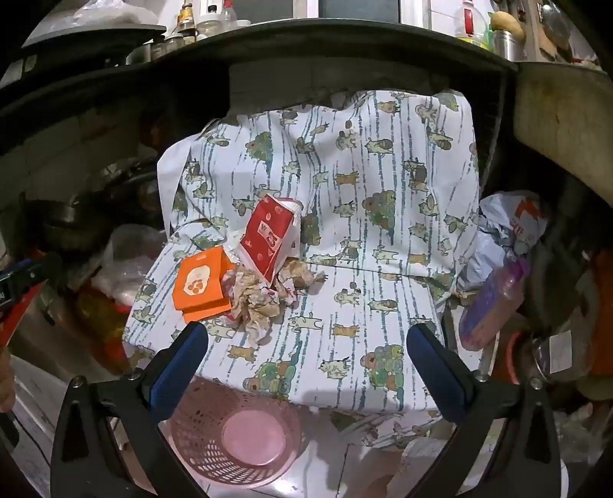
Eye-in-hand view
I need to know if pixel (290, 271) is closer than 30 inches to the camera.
yep
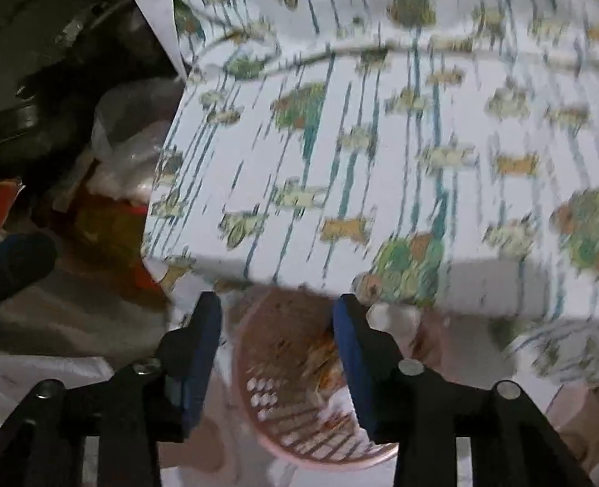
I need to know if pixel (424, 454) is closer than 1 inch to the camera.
nope
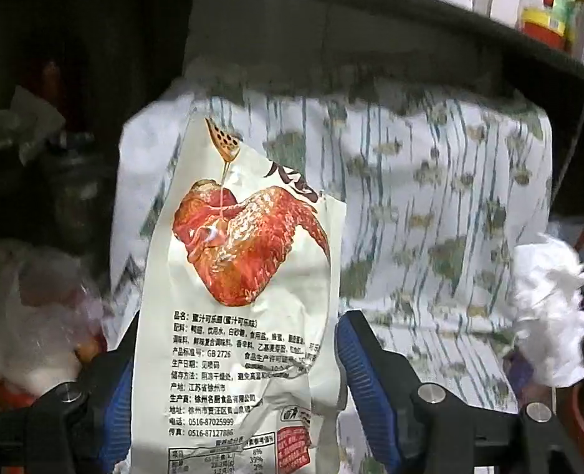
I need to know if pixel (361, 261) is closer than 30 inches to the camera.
yep
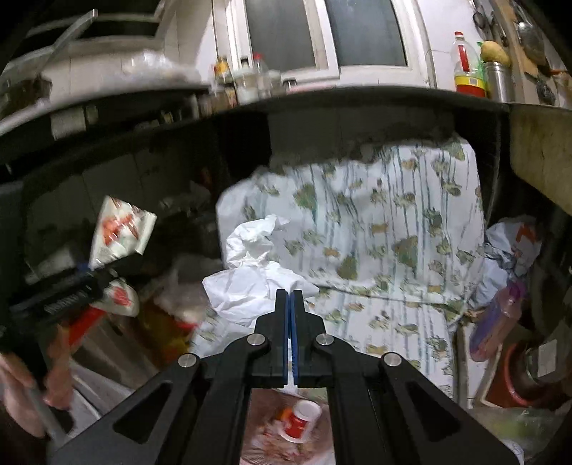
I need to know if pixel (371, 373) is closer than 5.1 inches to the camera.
yep
